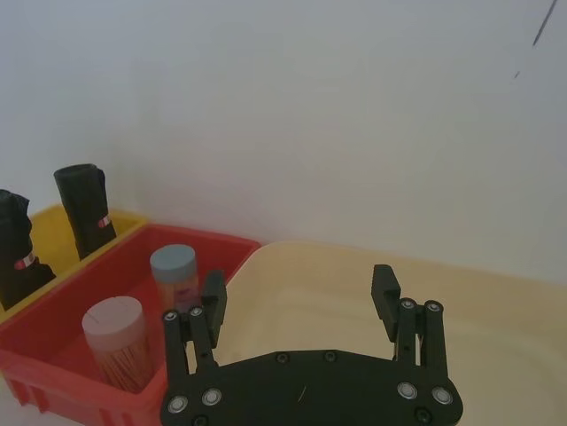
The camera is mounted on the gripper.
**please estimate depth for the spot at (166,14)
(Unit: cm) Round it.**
39 cm from the camera.

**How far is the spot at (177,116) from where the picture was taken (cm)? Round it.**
About 44 cm from the camera.

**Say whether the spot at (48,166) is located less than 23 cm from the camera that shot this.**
no

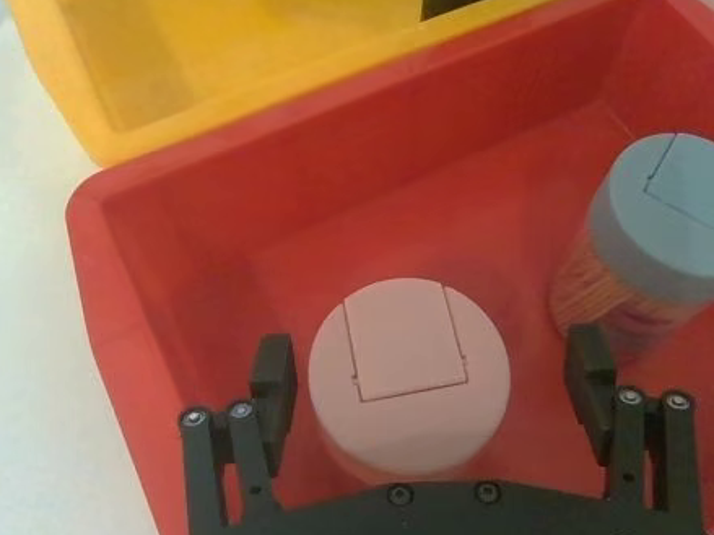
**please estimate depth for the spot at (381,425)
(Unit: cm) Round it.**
15 cm from the camera.

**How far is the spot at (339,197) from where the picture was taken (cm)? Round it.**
About 26 cm from the camera.

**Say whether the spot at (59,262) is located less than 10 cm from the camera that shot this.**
no

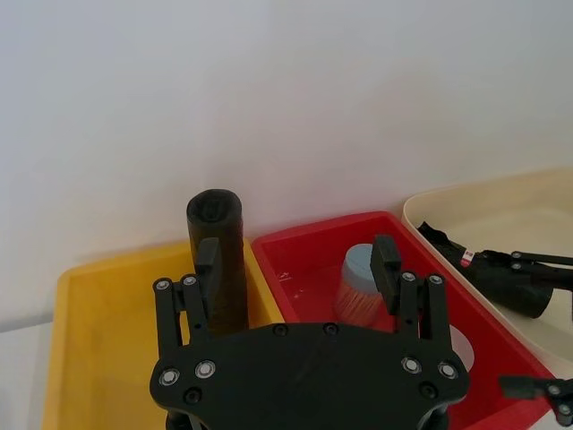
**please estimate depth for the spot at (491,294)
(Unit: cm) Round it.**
45 cm from the camera.

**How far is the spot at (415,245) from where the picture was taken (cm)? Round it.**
About 41 cm from the camera.

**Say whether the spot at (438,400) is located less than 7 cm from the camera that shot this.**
no

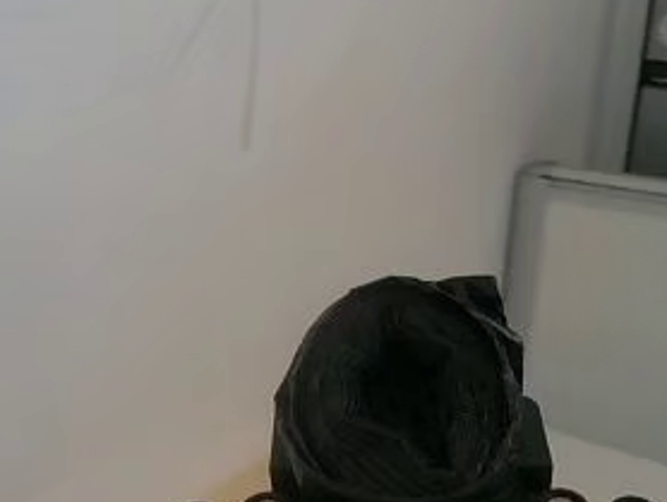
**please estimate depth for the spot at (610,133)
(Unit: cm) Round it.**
128 cm from the camera.

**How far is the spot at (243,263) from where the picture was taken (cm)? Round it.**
About 64 cm from the camera.

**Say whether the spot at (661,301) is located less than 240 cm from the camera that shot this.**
yes

